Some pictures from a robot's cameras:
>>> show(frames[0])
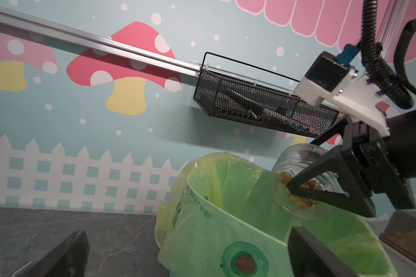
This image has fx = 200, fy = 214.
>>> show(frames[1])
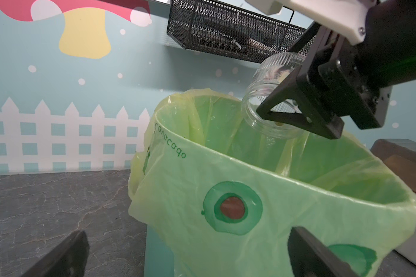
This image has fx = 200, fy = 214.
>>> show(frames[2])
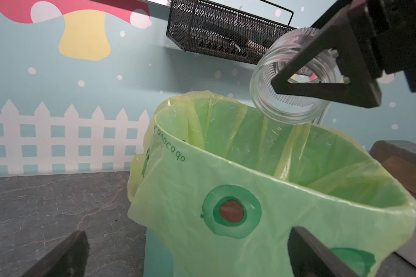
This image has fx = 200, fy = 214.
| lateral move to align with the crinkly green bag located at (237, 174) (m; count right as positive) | 0.034 |
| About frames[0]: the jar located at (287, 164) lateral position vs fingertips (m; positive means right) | 0.133 |
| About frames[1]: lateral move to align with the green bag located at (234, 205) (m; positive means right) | 0.033 |
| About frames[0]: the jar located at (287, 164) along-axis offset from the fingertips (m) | 0.152 |
